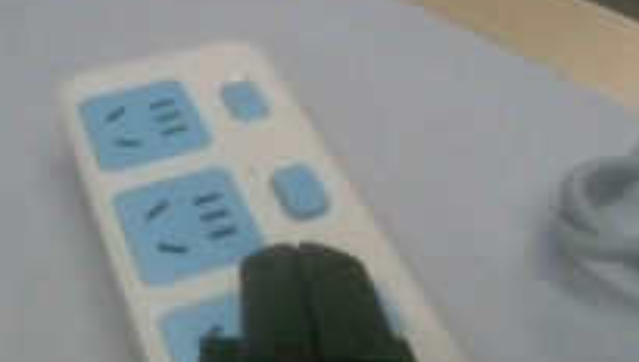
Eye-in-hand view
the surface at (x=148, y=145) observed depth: 19.9 cm.
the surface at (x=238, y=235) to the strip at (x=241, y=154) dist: 3.1 cm.
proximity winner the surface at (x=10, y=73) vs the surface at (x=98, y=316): The surface at (x=98, y=316).
